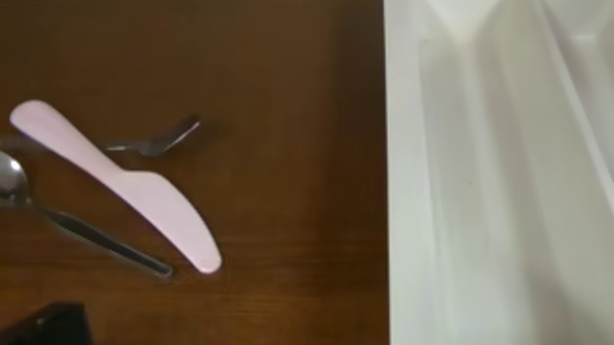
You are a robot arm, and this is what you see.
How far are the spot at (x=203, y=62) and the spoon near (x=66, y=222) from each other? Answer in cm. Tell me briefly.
~14.2 cm

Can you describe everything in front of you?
I see a dark brown wooden surface with some cutlery on the left: a pale pink knife, a metal fork partly covered by it, and a metal spoon cut off by the edge of my view. On the right is a white tray with long compartments, and the part I can see is empty. A dark shape, probably part of my gripper, shows in the bottom left corner.

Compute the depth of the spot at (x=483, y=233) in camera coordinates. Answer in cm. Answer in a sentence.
It's roughly 30.3 cm from the lens.

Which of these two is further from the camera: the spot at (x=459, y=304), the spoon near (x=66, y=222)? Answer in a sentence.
I'd go with the spoon near (x=66, y=222).

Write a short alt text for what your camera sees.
Loose cutlery on a dark wooden table beside an empty white compartment tray.

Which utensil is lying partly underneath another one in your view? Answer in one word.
Fork

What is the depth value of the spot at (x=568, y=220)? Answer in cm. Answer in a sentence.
It's about 28.0 cm away.

